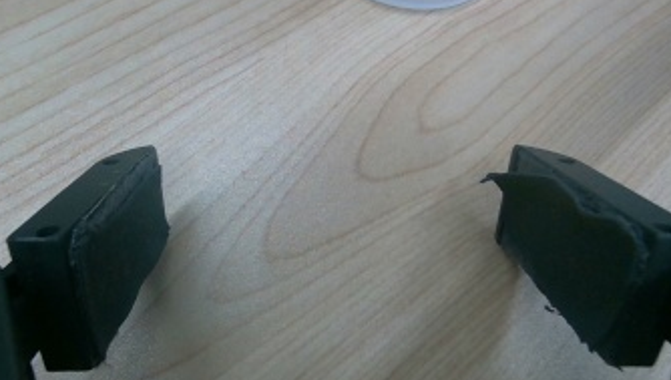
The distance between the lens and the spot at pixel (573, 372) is 3.8 inches.
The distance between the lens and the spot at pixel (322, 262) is 4.0 inches.
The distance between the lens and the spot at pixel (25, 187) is 4.0 inches.
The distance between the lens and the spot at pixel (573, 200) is 3.0 inches.
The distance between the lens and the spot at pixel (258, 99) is 4.6 inches.
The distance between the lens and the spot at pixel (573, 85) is 5.0 inches.
